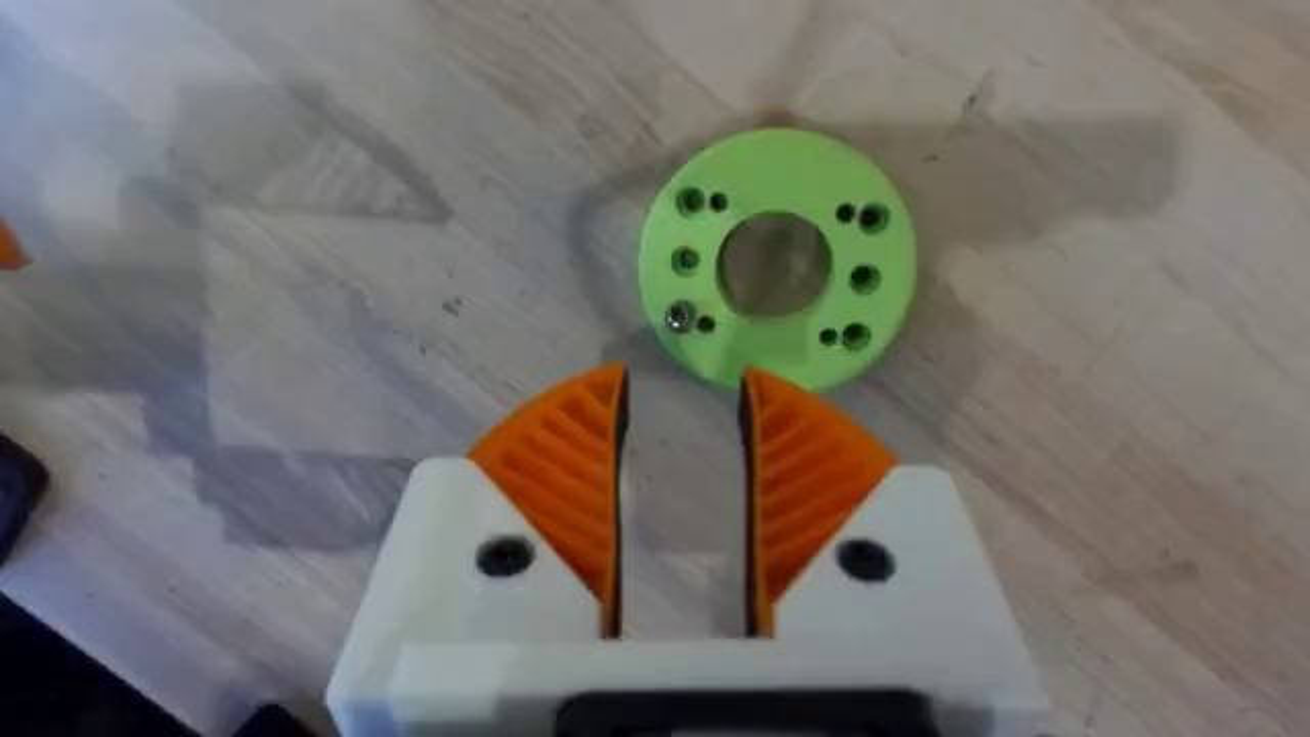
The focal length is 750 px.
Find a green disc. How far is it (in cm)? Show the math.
Position in the image: (778, 258)
Opposite edges: (639, 251), (915, 265)
Apparent size = sqrt((915 - 639)^2 + (265 - 251)^2) = 276 px
Physical size: about 8.9 cm
Depth = focal length * physical size / apparent size = 750 * 8.9 / 276 = 24.2 cm
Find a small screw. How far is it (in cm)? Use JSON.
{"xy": [676, 318], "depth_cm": 25.4}
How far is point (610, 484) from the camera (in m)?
0.16
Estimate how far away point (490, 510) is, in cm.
14.9
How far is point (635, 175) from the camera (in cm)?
25.7
